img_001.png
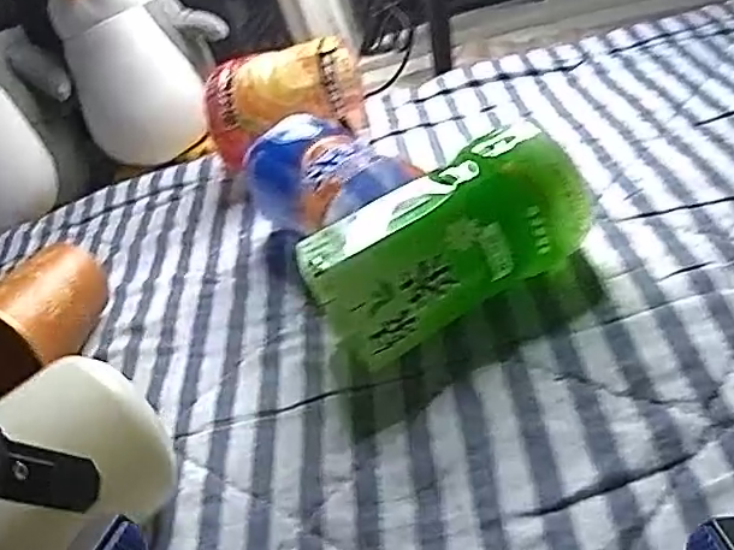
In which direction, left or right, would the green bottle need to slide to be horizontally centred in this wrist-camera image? left
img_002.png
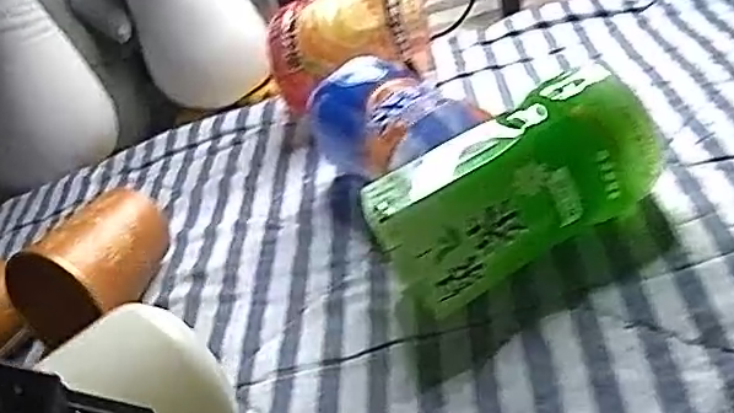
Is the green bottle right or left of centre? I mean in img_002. right
